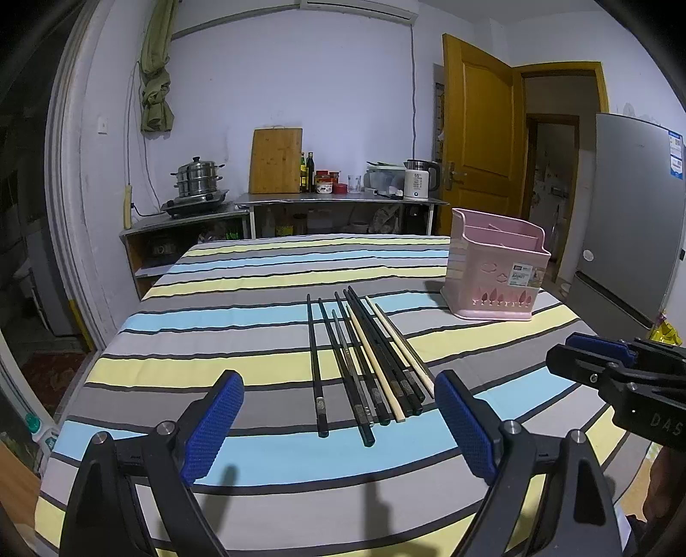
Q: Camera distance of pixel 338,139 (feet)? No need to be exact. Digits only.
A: 5
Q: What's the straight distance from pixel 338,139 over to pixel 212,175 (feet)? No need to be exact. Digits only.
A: 3
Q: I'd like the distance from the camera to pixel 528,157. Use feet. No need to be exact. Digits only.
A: 8
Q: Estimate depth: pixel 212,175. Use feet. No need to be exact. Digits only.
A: 4
